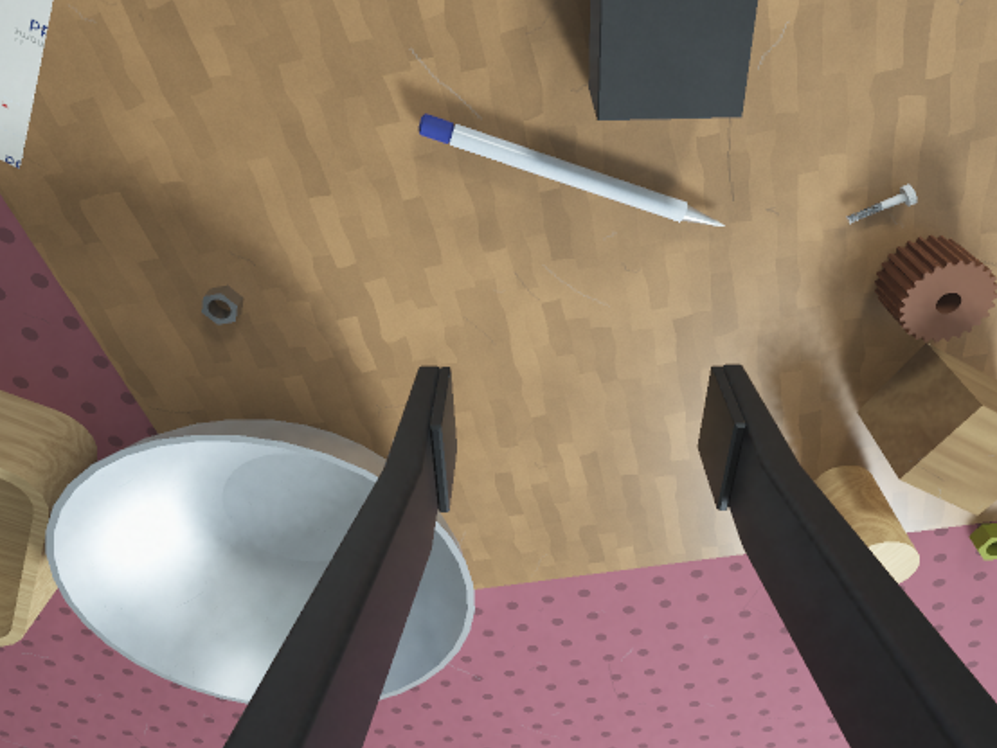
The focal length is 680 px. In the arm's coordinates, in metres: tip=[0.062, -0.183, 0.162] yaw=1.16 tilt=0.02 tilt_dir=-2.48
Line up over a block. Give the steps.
Block: pixel (672, 31)
Spot straight below the gripper: (562, 187)
Gap right in the picture: about 0.026 m
Gap up in the picture: about 0.057 m
Picture right, in the arm's axes = (cos(yaw), sin(yaw)) = (cos(1.16), sin(1.16)) = (0.399, 0.917)
Picture up, in the arm's axes = (-sin(yaw), cos(yaw)) = (-0.917, 0.399)
Move = gap right * picture right + gap up * picture up = 0.026 * (0.399, 0.917) + 0.057 * (-0.917, 0.399) = (-0.042, 0.047) m
New position = tip + move = (0.062, -0.183) + (-0.042, 0.047) = (0.020, -0.136) m
Distance to move = sqrt((-0.042)^2 + 0.047^2) = 0.063 m
Lined up before the move (within 0.02 m)? 0.063 >= 0.02, so no
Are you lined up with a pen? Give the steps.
Pen: pixel (560, 169)
Spot straight below the gripper: (562, 187)
Gap right in the picture: about 0.000 m
Gap up in the picture: about 0.009 m
Picture right, in the arm's axes = (cos(yaw), sin(yaw)) = (cos(1.16), sin(1.16)) = (0.399, 0.917)
Picture up, in the arm's axes = (-sin(yaw), cos(yaw)) = (-0.917, 0.399)
Move = gap right * picture right + gap up * picture up = 0.000 * (0.399, 0.917) + 0.009 * (-0.917, 0.399) = (-0.008, 0.004) m
New position = tip + move = (0.062, -0.183) + (-0.008, 0.004) = (0.054, -0.179) m
Distance to move = sqrt((-0.008)^2 + 0.004^2) = 0.009 m
Lined up (within 0.02 m)? 0.009 < 0.02, so yes
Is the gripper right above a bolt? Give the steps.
Bolt: pixel (904, 196)
Spot straight below the gripper: (562, 187)
Gap right in the picture: about 0.118 m
Gap up in the picture: about -0.001 m
Picture right, in the arm's axes = (cos(yaw), sin(yaw)) = (cos(1.16), sin(1.16)) = (0.399, 0.917)
Picture up, in the arm's axes = (-sin(yaw), cos(yaw)) = (-0.917, 0.399)
Move = gap right * picture right + gap up * picture up = 0.118 * (0.399, 0.917) + (-0.001) * (-0.917, 0.399) = (0.048, 0.108) m
New position = tip + move = (0.062, -0.183) + (0.048, 0.108) = (0.110, -0.075) m
Distance to move = sqrt(0.048^2 + 0.108^2) = 0.118 m
Lined up (within 0.02 m)? 0.118 >= 0.02, so no
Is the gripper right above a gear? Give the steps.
Gear: pixel (936, 288)
Spot straight below the gripper: (562, 187)
Gap right in the picture: about 0.130 m
Gap up in the picture: about -0.028 m
Picture right, in the arm's axes = (cos(yaw), sin(yaw)) = (cos(1.16), sin(1.16)) = (0.399, 0.917)
Picture up, in the arm's axes = (-sin(yaw), cos(yaw)) = (-0.917, 0.399)
Move = gap right * picture right + gap up * picture up = 0.130 * (0.399, 0.917) + (-0.028) * (-0.917, 0.399) = (0.078, 0.108) m
New position = tip + move = (0.062, -0.183) + (0.078, 0.108) = (0.140, -0.075) m
Distance to move = sqrt(0.078^2 + 0.108^2) = 0.133 m
Lined up (within 0.02 m)? 0.133 >= 0.02, so no
